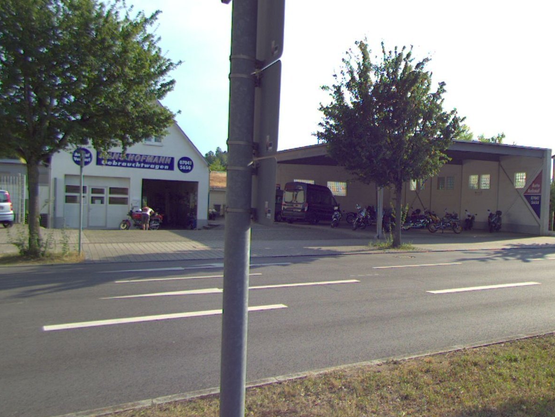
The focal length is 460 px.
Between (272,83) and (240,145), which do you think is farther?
(240,145)

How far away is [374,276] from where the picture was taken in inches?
396

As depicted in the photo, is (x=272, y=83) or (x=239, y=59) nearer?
(x=272, y=83)

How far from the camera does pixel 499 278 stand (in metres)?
9.81

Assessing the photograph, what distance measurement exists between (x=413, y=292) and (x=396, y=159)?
10.3 metres

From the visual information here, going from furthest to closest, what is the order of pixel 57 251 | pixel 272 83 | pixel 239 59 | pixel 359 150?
1. pixel 359 150
2. pixel 57 251
3. pixel 239 59
4. pixel 272 83

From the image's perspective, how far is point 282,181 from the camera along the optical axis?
4149cm

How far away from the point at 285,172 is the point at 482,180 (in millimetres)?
16956

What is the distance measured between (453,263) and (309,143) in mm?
16095

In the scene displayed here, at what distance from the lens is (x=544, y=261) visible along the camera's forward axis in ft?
43.2

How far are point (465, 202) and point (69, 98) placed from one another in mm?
28507

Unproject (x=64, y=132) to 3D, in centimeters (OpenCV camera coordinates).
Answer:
(-549, -191, 1309)

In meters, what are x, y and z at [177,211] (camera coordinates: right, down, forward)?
(-6.85, 0.16, 33.79)

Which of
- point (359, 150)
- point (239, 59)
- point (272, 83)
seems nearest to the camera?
point (272, 83)

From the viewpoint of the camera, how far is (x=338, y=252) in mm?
15502

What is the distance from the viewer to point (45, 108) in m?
12.9

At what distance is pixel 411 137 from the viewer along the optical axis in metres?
17.5

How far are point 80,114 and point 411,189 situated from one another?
3215cm

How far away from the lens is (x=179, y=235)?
64.6ft

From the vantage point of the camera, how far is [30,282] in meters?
9.58

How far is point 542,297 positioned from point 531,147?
22.4 meters

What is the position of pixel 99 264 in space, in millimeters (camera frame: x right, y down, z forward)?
(-4361, 1341, 12272)

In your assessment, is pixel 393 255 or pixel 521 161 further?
pixel 521 161
